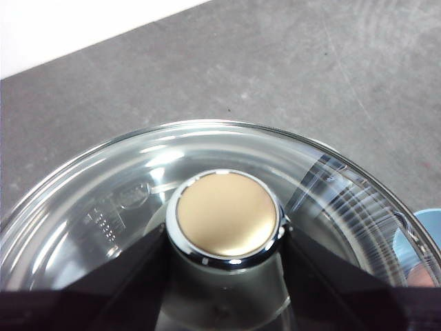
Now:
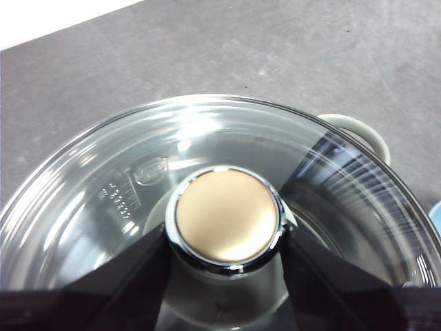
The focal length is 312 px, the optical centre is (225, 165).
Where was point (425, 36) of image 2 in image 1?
[399, 56]
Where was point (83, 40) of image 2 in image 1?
[74, 69]
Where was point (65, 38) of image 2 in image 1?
[57, 68]
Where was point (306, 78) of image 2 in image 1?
[286, 100]
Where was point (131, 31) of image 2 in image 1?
[120, 59]
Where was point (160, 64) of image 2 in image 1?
[148, 90]
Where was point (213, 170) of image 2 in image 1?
moved
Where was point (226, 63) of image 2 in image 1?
[210, 87]
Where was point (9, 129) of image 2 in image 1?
[3, 157]
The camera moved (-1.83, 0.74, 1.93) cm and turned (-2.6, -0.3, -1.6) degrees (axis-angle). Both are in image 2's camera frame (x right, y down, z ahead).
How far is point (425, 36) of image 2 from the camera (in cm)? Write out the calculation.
Match in image 1: (399, 56)
Lens distortion: small
Corrected for the turn = (399, 56) rotated by (2.6, 0.3, 1.6) degrees = (407, 45)
Disparity in x = 407 - 425 = -18 px
Pixels from centre = 407 - 225 = 182 px
Depth = (focal length * move right - pixels from centre * move ahead) / disparity = (312 * (-1.83) - 182 * 1.93) / (-18) = (-570.96 - 351.26) / (-18) = -922.22 / (-18) = 51.2 cm
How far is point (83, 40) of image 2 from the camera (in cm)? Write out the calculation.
Match in image 1: (74, 69)
Lens distortion: small
Corrected for the turn = (74, 69) rotated by (2.6, 0.3, 1.6) degrees = (77, 49)
Disparity in y = 49 - 40 = 9 px, too small to triangulate
Depth ~ 49.4 cm
